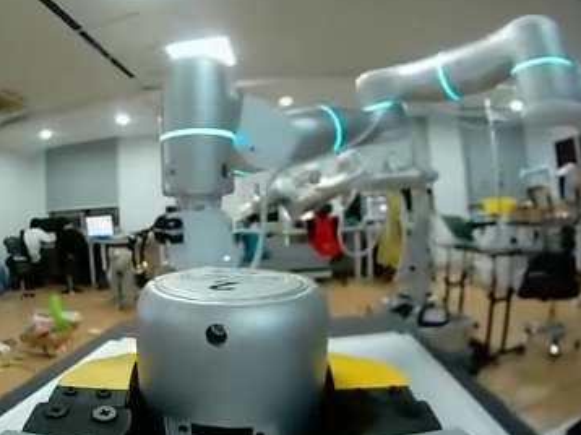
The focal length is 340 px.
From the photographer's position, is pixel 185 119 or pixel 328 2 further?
pixel 328 2

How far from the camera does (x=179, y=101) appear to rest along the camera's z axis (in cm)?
39.6

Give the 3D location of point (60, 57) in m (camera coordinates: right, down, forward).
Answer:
(-2.109, -1.527, 2.449)

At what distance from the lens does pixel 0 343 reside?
2001mm

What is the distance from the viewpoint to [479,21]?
8.287 feet

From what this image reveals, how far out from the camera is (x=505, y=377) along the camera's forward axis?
159.3 centimetres

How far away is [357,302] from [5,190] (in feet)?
17.108

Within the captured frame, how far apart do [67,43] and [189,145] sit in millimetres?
2961

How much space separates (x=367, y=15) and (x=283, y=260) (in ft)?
7.302

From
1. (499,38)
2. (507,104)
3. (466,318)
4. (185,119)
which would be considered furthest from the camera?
(507,104)

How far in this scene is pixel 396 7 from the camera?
243.0 centimetres

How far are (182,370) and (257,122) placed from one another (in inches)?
16.99

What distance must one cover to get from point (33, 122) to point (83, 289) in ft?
8.372

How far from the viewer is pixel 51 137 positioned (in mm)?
4224

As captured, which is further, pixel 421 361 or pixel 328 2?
pixel 328 2

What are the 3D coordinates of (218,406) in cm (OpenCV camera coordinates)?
(-1.5, 4.2, 6.7)

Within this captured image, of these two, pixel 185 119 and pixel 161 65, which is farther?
pixel 161 65

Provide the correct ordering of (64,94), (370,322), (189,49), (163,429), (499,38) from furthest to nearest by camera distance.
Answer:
1. (64,94)
2. (189,49)
3. (370,322)
4. (499,38)
5. (163,429)

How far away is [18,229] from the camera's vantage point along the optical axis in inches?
163.86

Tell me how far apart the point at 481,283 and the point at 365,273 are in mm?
1887

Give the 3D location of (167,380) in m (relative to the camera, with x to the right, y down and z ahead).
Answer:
(-0.027, 0.038, 0.069)

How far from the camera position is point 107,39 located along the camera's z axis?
2412mm

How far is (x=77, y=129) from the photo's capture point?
4227 mm
